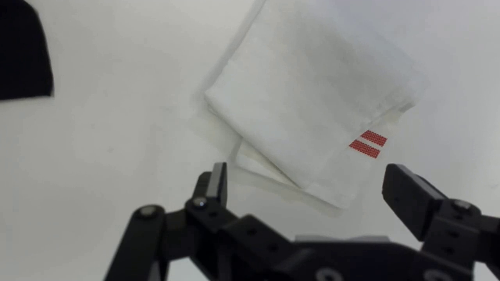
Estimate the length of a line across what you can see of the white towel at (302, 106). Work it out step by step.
Physical size ≈ 15.5 cm
Edges: (266, 157), (362, 26)
Size in the image = √((362 − 266)² + (157 − 26)²) = 162 px
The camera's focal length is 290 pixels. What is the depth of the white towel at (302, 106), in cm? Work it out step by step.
Distance from the camera = focal length × physical size ÷ size in the image = 290 × 15.5 ÷ 162 = 27.7 cm
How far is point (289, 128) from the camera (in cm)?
28.9
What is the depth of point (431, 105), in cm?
28.7
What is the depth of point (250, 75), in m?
0.300
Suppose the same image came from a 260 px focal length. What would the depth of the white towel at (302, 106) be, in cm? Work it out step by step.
Distance from the camera = focal length × physical size ÷ size in the image = 260 × 15.5 ÷ 162 = 24.9 cm
